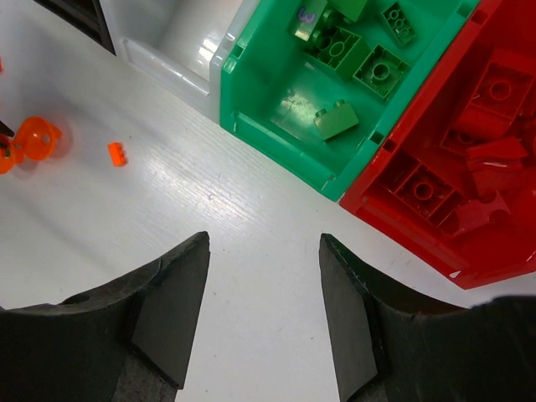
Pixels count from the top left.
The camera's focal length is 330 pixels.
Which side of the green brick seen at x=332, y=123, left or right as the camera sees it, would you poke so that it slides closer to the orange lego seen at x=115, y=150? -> Right.
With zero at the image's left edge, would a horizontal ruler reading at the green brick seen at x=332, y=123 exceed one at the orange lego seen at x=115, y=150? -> Yes.
